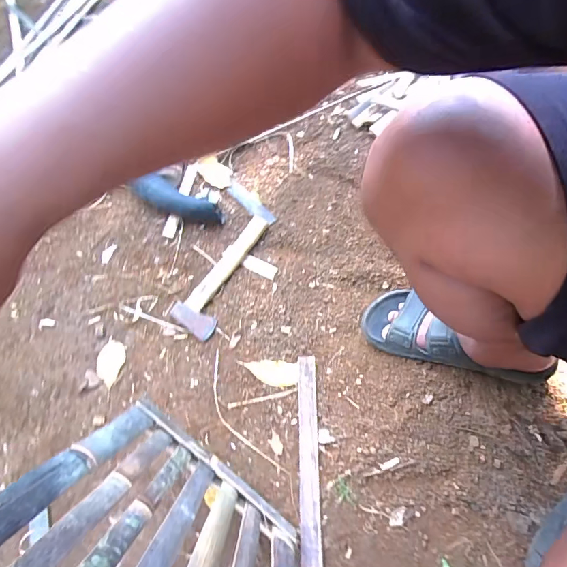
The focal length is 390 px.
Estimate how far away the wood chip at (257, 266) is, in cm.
78.8
